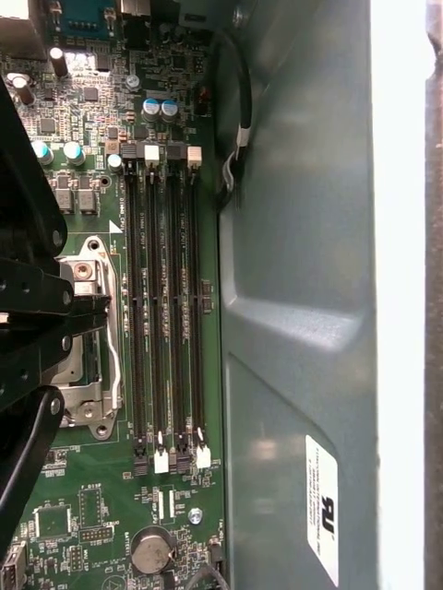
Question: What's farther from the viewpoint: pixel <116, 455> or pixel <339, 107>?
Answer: Pixel <116, 455>

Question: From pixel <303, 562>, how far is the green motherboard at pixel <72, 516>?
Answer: Around 0.135 m

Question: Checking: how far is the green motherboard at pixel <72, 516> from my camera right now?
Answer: Around 0.188 m

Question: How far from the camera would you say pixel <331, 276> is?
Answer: Around 0.089 m

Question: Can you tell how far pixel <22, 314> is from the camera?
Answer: Around 0.097 m

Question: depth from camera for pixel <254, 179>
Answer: Around 0.150 m

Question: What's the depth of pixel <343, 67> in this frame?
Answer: Around 0.082 m

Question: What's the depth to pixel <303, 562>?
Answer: Around 0.104 m

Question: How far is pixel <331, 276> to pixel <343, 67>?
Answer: Around 0.047 m

